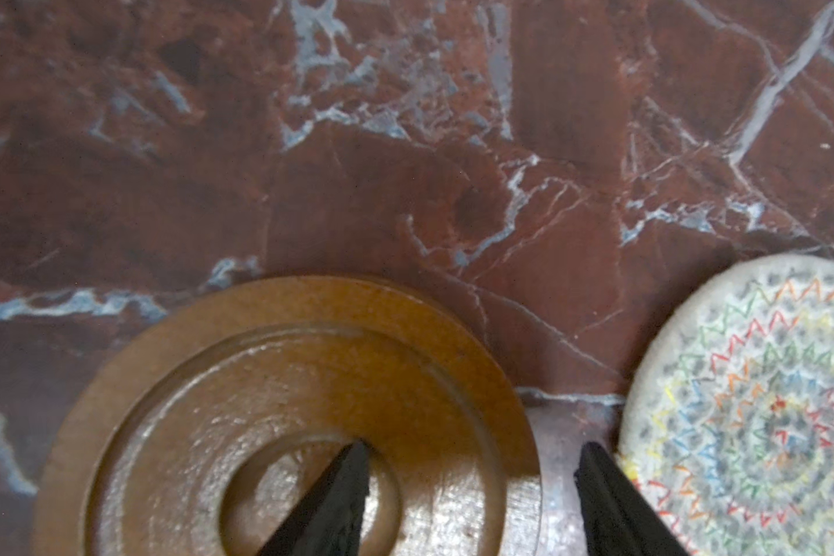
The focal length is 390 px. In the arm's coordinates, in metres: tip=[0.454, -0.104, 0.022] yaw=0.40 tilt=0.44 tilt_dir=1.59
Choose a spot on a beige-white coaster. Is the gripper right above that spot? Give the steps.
Beige-white coaster: at (777, 422)
Spot straight below the gripper: (469, 469)
Gap right in the picture ≈ 0.092 m
Gap up in the picture ≈ 0.000 m
Picture right, in the arm's axes = (cos(yaw), sin(yaw)) = (cos(0.40), sin(0.40)) = (0.921, 0.389)
Picture up, in the arm's axes = (-sin(yaw), cos(yaw)) = (-0.389, 0.921)
Move = gap right × picture right + gap up × picture up = 0.092 × (0.921, 0.389) + 0.000 × (-0.389, 0.921) = (0.085, 0.036) m
Target = tip + move = (0.454, -0.104) + (0.085, 0.036) = (0.539, -0.068) m
Length of the move = √(0.085² + 0.036²) = 0.092 m
Lined up (within 0.02 m)? 0.092 ≥ 0.02, so no
